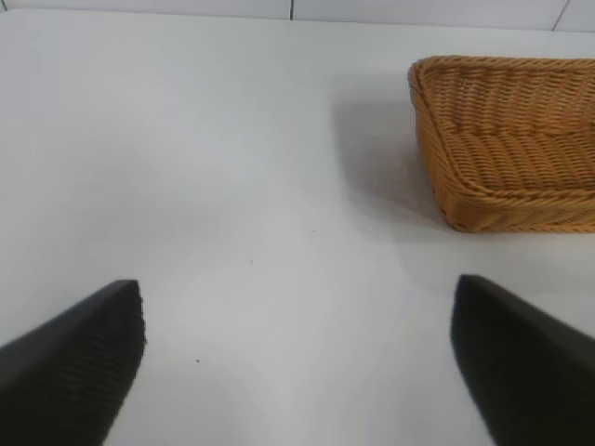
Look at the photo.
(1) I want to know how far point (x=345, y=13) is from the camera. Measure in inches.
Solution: 27.2 inches from the camera.
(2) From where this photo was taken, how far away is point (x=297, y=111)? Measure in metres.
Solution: I'd estimate 0.561 metres.
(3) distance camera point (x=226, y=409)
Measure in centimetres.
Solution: The camera is 33.8 centimetres from point (x=226, y=409).
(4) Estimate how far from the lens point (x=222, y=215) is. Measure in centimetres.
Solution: Its depth is about 45.3 centimetres.
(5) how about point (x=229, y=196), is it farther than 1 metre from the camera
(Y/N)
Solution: N
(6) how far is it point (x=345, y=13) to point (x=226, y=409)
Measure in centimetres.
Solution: Around 56.2 centimetres.
